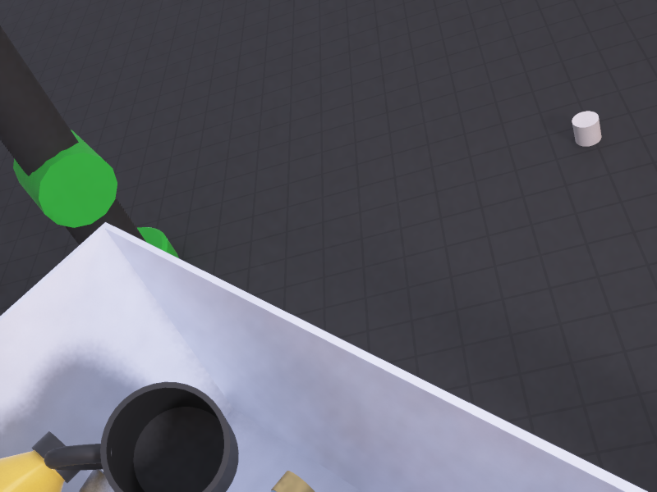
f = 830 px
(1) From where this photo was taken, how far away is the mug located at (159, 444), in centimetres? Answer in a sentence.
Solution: The range from the camera to the mug located at (159, 444) is 50.0 centimetres.
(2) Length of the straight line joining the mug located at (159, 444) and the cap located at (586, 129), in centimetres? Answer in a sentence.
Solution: The mug located at (159, 444) and the cap located at (586, 129) sit about 49.1 centimetres from each other.
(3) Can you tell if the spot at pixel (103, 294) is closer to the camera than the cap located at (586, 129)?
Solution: Yes
